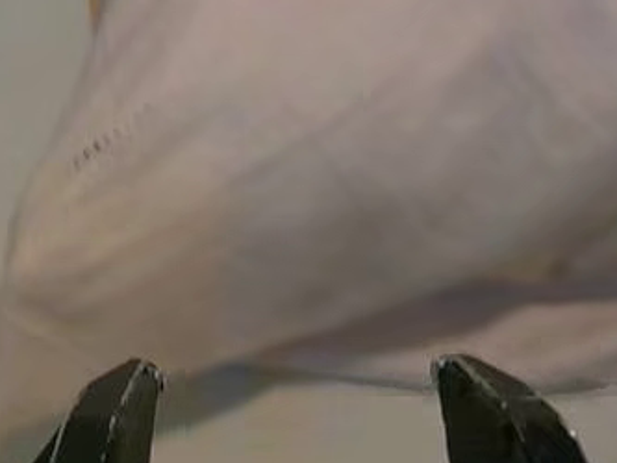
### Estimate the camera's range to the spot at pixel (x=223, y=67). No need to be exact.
It's roughly 21 cm from the lens.

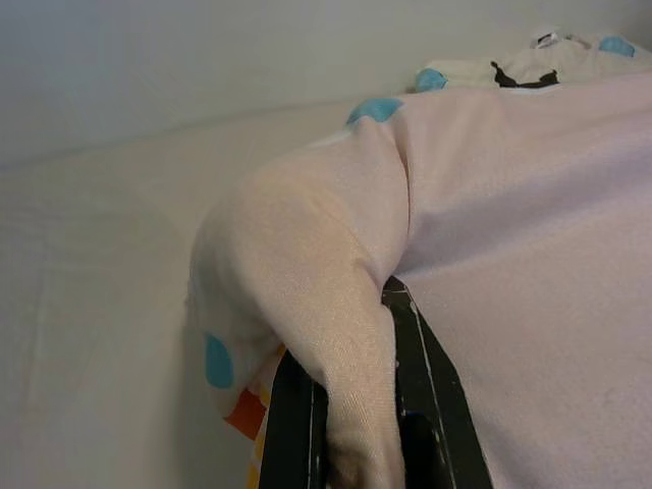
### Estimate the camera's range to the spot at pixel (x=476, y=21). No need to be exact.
It's roughly 95 cm from the lens.

